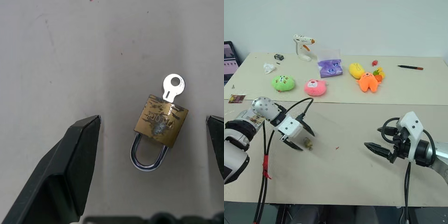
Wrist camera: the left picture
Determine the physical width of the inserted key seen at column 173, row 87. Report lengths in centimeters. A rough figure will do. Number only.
1

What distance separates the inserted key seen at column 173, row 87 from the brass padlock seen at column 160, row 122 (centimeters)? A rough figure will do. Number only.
2

